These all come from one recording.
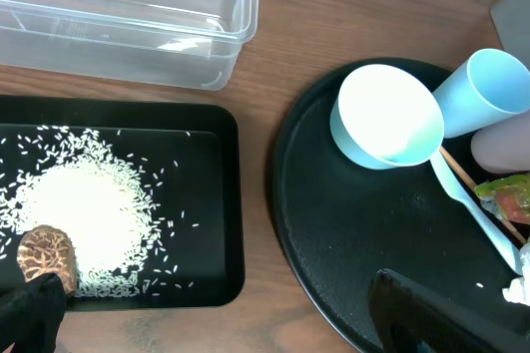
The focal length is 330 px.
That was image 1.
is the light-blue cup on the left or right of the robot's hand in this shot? right
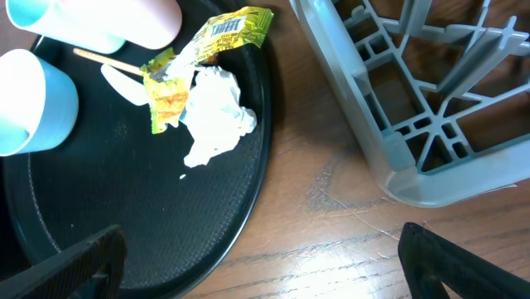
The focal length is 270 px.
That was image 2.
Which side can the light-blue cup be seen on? left
